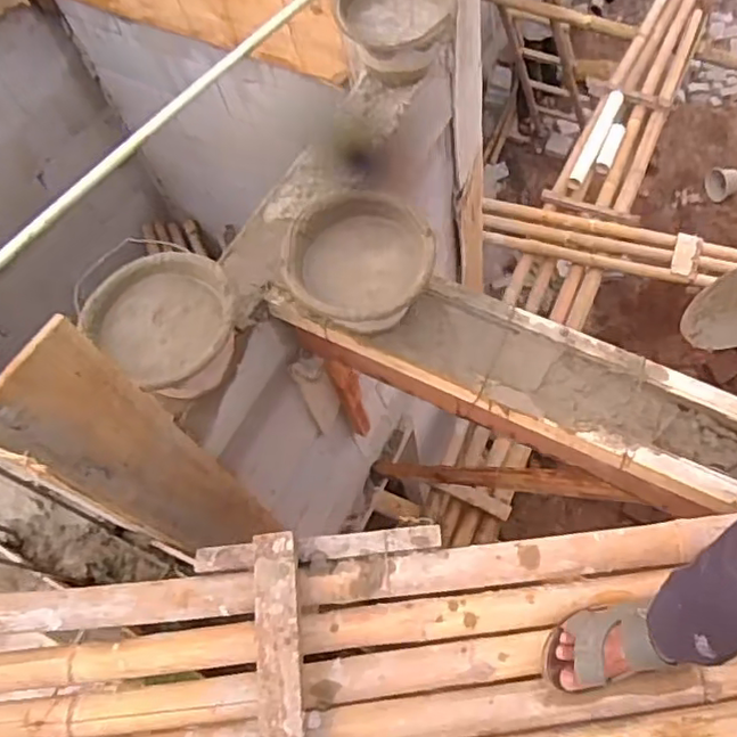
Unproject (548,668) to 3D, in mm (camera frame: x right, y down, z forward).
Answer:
(255, 422, 949)

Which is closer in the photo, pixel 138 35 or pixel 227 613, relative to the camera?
pixel 227 613

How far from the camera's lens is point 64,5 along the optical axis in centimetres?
251.1

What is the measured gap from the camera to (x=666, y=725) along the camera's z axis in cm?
91.3

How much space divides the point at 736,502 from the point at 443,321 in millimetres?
598

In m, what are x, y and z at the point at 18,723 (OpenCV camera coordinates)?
(-0.492, 0.509, 1.070)

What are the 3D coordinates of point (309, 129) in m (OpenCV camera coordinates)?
(-0.195, -0.836, 2.470)

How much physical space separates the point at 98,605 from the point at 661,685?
0.828 metres

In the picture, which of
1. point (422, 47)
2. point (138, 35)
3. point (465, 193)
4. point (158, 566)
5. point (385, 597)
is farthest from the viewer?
point (138, 35)

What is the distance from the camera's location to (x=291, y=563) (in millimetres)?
1032

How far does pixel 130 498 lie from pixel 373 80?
1.026 meters

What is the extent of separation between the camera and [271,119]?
2489 mm

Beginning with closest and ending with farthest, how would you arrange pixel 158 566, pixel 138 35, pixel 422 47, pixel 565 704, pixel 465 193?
pixel 565 704, pixel 158 566, pixel 422 47, pixel 465 193, pixel 138 35

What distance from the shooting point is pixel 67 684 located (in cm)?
108.4

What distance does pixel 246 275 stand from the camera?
140.3cm

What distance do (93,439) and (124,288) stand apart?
27.4cm

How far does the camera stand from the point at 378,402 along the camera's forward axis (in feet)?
8.033

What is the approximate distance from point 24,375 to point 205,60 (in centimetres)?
177.4

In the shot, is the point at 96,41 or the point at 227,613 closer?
the point at 227,613

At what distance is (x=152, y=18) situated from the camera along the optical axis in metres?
2.297

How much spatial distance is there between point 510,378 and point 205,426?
1.957 feet

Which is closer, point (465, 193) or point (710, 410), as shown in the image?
point (710, 410)

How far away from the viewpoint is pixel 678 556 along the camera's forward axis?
0.997 metres
